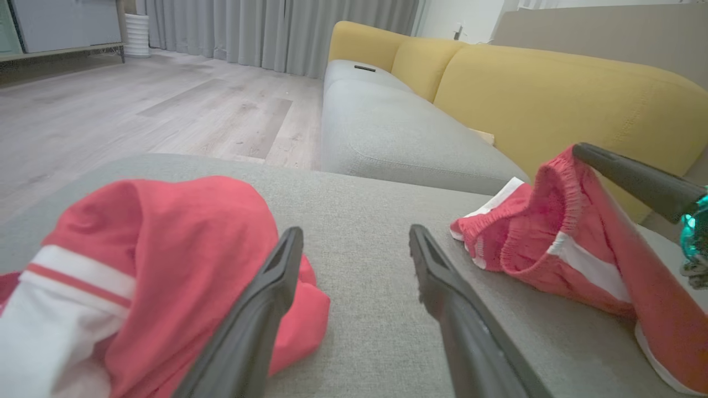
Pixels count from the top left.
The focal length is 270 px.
1. What's the distance to the yellow sofa at (x=553, y=94) from the camera position?
Roughly 77.8cm.
2. What's the distance to the point at (x=120, y=211) from the camera position?
Roughly 12.0cm.
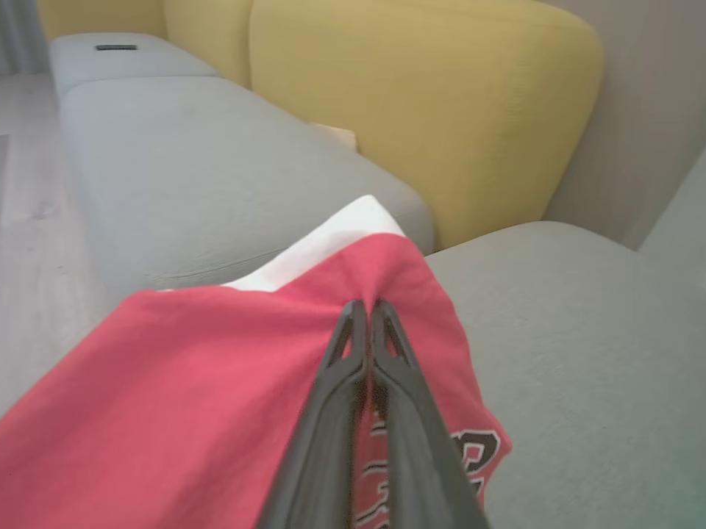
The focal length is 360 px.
3. What's the distance to the point at (x=62, y=62) from the camera position?
Roughly 141.4cm.
4. What's the distance to the point at (x=373, y=37) from the camera position?
Roughly 81.3cm.
